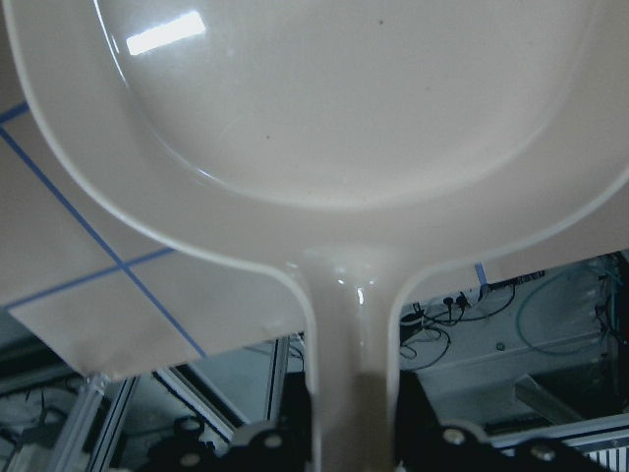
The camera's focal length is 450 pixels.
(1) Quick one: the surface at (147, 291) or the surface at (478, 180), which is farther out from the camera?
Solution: the surface at (147, 291)
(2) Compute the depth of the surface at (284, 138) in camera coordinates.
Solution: 197 millimeters
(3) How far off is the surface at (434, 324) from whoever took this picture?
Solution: 1766 millimeters
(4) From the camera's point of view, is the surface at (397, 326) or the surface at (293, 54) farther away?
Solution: the surface at (293, 54)
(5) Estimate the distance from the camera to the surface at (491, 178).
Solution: 188 millimeters
